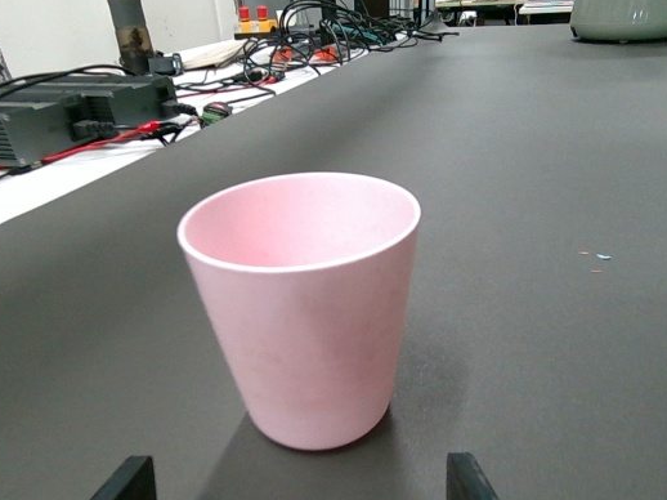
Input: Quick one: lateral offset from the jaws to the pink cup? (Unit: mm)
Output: left 3 millimetres
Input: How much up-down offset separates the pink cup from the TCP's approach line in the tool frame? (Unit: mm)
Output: up 54 millimetres
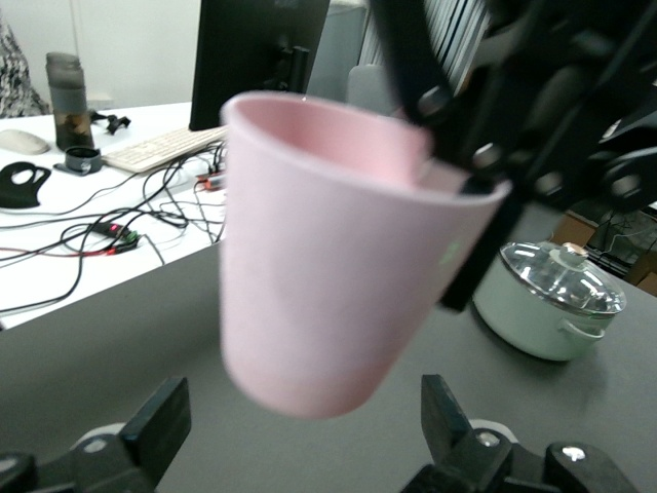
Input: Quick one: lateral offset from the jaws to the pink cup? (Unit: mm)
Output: right 16 millimetres
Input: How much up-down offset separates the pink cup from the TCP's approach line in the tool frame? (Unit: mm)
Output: up 72 millimetres
